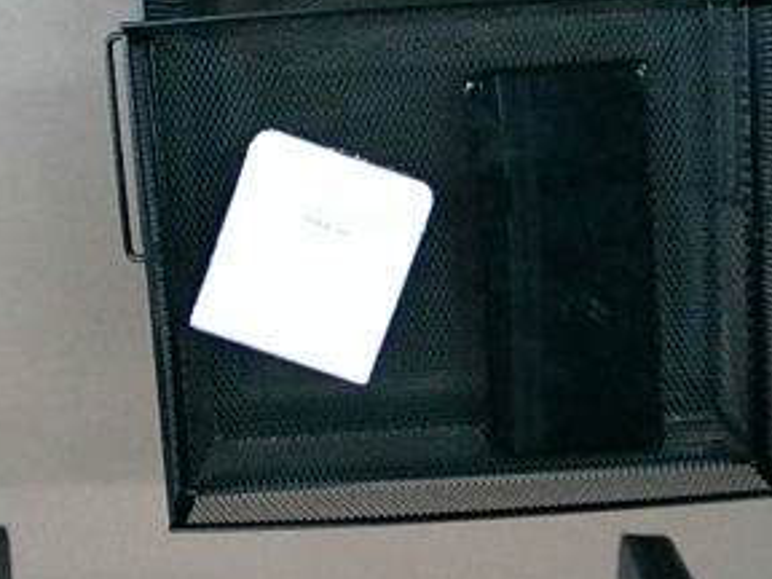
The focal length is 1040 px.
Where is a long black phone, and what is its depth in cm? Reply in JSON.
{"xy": [569, 255], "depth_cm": 40.7}
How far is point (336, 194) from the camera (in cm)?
40.2
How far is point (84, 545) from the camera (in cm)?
57.0
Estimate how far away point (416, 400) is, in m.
0.515
